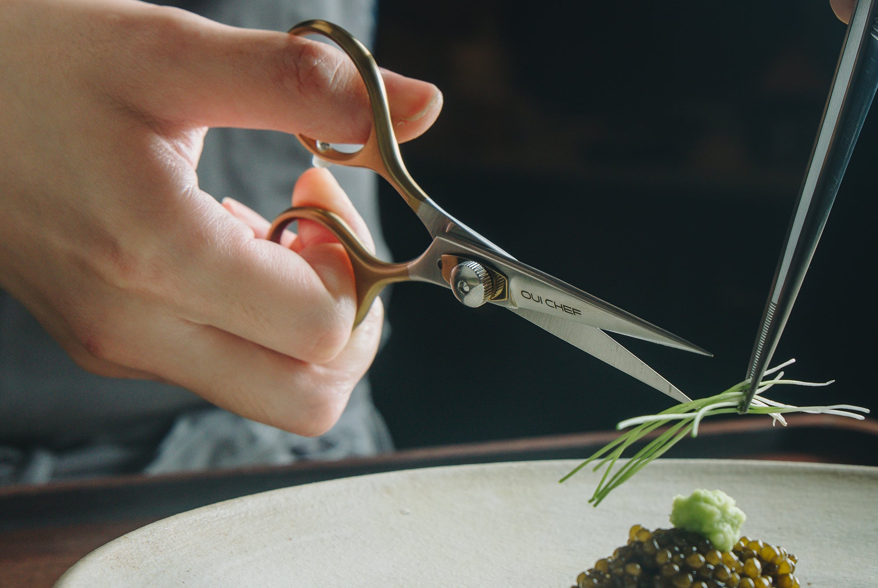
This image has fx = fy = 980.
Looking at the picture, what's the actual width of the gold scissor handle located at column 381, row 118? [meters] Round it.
0.02

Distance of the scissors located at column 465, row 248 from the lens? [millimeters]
233

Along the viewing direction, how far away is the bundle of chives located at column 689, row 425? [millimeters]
221

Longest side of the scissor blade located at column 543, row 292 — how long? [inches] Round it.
3

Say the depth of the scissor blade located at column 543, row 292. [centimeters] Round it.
22

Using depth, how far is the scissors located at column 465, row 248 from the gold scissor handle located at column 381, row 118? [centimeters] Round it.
4

